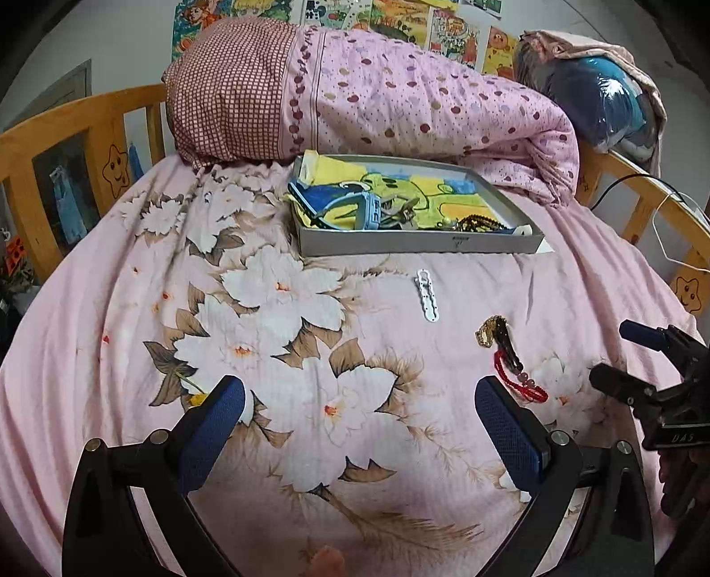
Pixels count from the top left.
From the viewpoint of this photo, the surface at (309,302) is 23.1cm away.
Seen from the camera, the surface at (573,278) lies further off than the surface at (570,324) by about 6.7cm.
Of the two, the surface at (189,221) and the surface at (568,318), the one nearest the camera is the surface at (568,318).
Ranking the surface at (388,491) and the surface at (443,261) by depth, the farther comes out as the surface at (443,261).
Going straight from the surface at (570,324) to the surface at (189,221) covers 47.2cm.
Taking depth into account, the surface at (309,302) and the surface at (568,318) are 29.2cm apart.
